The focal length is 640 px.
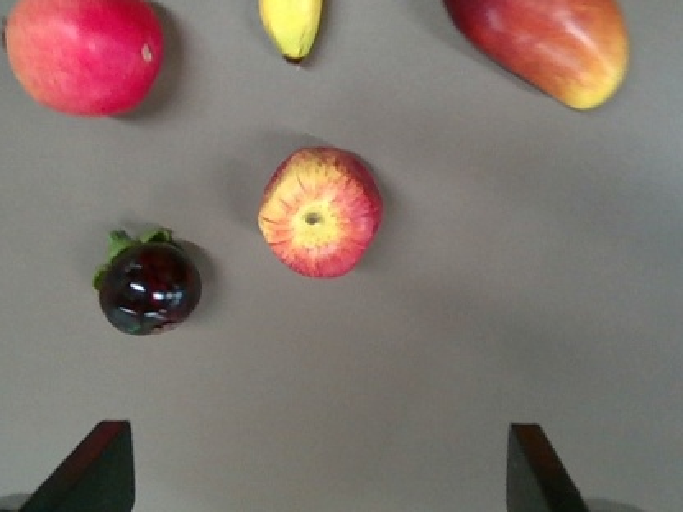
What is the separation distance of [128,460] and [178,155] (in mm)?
280

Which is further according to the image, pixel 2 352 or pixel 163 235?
pixel 2 352

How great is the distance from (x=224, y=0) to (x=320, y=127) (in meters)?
0.094

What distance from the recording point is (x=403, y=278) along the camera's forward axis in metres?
0.419

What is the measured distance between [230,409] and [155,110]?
0.215 m

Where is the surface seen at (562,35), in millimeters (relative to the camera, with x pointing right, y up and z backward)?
(112, 112, -313)

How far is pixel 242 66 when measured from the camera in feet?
1.259

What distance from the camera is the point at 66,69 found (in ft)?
1.059

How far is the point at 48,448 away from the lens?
0.491 meters

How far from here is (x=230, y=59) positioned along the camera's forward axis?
1.257 feet

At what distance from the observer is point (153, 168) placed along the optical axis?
1.347 ft

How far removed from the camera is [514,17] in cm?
31.1

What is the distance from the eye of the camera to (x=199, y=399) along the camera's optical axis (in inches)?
18.27

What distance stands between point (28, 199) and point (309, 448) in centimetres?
26.0

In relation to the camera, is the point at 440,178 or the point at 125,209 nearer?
the point at 440,178

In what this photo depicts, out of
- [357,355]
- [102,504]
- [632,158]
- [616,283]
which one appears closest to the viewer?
[102,504]

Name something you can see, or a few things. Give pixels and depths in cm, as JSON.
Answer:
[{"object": "fruits", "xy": [320, 214], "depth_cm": 34.5}]

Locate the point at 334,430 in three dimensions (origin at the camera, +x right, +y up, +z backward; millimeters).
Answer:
(-5, -124, -463)
